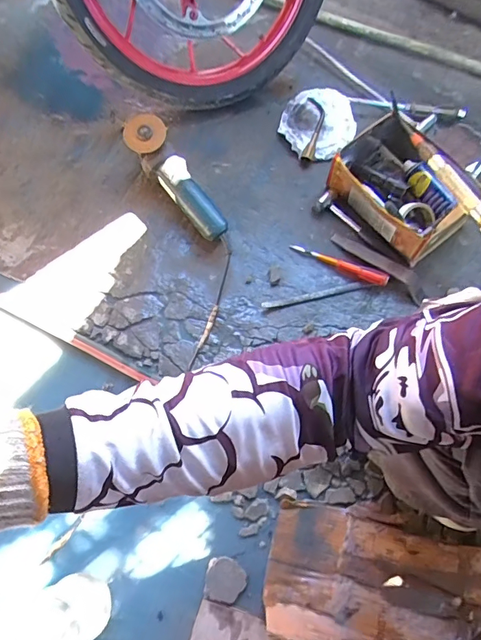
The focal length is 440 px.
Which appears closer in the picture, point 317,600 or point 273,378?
point 273,378

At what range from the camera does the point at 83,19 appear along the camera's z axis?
2.787 feet

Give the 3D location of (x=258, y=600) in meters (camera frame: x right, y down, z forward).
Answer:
(0.029, 0.439, 0.657)

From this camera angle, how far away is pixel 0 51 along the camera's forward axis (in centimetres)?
110.1

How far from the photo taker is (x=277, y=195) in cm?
94.3

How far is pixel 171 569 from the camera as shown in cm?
68.6

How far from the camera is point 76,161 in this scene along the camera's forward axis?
95.9cm

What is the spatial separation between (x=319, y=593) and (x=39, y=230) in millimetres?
847

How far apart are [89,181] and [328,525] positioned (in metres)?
0.827

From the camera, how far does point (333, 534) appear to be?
692mm

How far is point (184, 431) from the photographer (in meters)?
0.252

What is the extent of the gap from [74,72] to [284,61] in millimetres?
734

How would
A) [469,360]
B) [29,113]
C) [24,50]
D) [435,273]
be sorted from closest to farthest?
[469,360] → [435,273] → [29,113] → [24,50]

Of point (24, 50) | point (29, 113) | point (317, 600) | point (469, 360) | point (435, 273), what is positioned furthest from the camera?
point (24, 50)

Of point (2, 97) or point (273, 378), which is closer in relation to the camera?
point (273, 378)

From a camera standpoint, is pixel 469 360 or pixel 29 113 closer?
pixel 469 360

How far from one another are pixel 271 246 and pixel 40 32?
882mm

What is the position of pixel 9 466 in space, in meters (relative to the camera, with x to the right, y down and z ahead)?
(-0.111, 0.071, 0.209)

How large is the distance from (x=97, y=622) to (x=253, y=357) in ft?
1.920

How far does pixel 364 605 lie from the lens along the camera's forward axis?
0.651 meters

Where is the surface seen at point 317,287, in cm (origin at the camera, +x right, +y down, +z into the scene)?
(15.2, -6.2, 85.8)

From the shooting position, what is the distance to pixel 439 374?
0.255 meters

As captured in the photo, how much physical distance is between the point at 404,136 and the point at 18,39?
959mm
